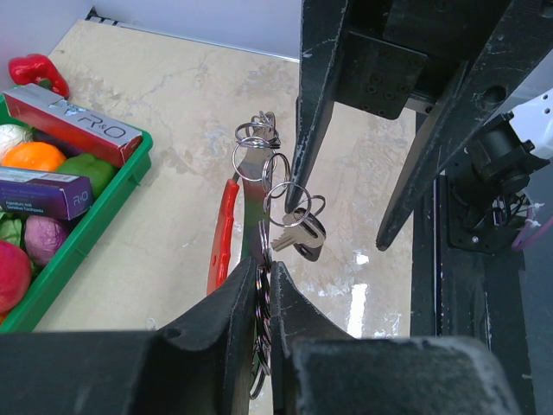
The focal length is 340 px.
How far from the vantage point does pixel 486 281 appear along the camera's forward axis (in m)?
0.474

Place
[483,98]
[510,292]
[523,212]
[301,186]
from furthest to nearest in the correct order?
[523,212] > [510,292] > [301,186] > [483,98]

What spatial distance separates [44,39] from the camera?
0.618 metres

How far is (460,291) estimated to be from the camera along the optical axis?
468 mm

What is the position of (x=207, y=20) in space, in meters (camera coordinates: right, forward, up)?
(-0.153, 0.687, 0.391)

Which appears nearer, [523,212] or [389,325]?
[389,325]

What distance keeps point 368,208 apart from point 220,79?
365mm

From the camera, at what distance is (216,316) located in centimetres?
8.4

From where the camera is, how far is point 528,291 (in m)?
0.470

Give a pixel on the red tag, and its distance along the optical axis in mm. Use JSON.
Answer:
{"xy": [222, 232], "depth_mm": 212}

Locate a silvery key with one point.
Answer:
[284, 238]

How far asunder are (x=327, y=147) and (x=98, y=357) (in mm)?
565

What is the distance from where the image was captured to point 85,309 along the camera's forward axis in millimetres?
428

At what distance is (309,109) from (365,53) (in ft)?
0.144

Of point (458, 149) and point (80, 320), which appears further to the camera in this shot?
point (80, 320)

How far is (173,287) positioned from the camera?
0.448 m

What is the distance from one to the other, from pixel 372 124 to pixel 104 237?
47.8 centimetres

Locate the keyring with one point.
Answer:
(253, 162)

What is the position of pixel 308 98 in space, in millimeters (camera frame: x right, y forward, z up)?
(11, 148, 49)

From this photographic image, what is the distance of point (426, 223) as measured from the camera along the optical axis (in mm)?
521
